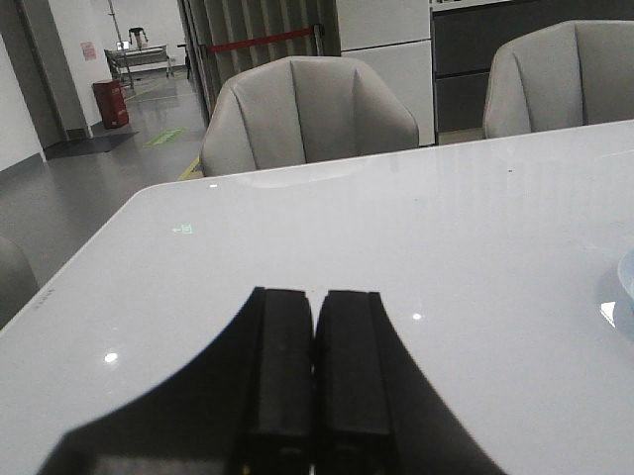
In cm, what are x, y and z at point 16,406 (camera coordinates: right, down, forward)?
(-23.7, 15.0, 38.5)

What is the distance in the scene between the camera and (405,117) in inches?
41.23

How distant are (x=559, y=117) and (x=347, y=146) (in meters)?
0.45

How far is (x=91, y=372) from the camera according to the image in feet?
1.35

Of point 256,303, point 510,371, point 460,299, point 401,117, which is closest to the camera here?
point 256,303

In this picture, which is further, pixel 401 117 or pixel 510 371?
pixel 401 117

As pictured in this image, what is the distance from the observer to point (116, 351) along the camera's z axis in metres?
0.43

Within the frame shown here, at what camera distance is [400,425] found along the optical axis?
0.240ft

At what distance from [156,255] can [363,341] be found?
560 millimetres

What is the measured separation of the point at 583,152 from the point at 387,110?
42.4 cm

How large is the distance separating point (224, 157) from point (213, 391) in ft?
3.12

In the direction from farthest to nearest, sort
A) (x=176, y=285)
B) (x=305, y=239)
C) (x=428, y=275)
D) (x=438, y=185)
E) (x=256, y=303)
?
(x=438, y=185) → (x=305, y=239) → (x=176, y=285) → (x=428, y=275) → (x=256, y=303)

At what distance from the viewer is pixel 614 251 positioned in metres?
0.47

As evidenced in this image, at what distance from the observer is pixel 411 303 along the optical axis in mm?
440

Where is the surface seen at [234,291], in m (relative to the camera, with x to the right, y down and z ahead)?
(-0.087, 0.079, 0.503)

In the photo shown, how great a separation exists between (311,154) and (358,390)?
3.510 feet

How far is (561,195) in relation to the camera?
611mm

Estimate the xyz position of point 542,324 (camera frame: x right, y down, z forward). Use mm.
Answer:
(179, 87, 391)

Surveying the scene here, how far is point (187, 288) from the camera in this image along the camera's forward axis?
0.52m

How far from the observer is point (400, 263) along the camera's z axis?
0.51m

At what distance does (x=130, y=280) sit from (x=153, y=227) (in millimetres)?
156

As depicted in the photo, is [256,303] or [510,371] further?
[510,371]

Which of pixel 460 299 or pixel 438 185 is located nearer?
pixel 460 299
